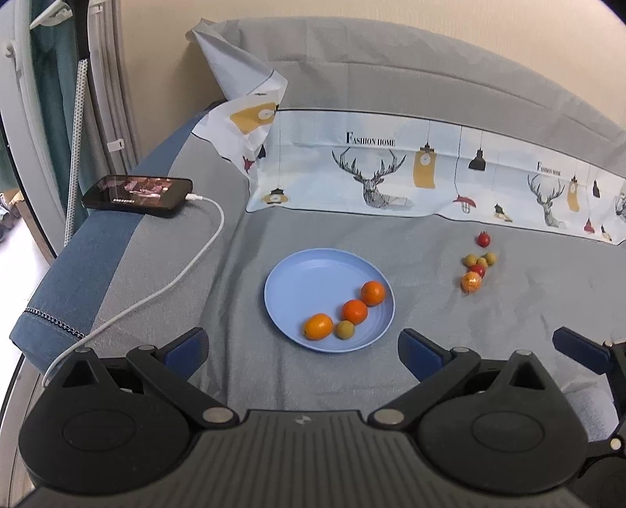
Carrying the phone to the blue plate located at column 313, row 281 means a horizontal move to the right in the frame.
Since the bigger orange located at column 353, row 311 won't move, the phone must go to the right in the image to meet it.
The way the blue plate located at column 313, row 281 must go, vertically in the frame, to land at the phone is up.
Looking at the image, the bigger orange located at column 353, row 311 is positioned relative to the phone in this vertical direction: down.
